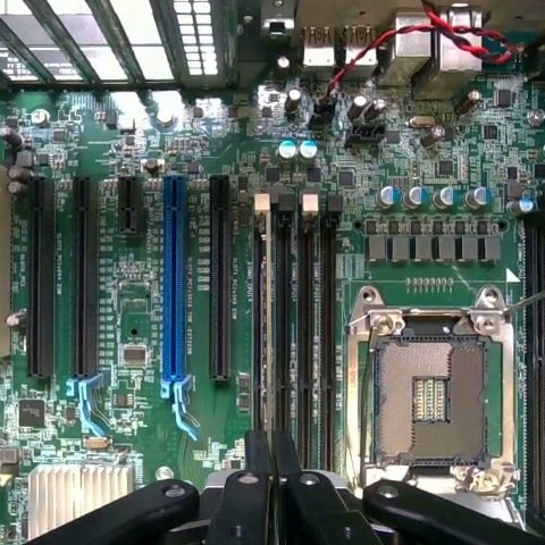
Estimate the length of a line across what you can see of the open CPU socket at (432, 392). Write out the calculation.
True size ≈ 7.7 cm
Endpoints: (345, 394), (513, 392)
Size in the image = √((513 - 345)² + (394 - 392)²) = 168 px
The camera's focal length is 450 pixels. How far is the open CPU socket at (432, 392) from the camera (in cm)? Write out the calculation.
Distance = focal length × true size / size in the image = 450 × 7.7 / 168 = 20.6 cm
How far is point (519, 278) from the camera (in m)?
0.203
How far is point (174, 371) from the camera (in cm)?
19.8
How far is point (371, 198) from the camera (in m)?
0.205
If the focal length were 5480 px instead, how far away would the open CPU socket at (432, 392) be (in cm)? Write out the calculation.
Distance = focal length × true size / size in the image = 5480 × 7.7 / 168 = 251.2 cm
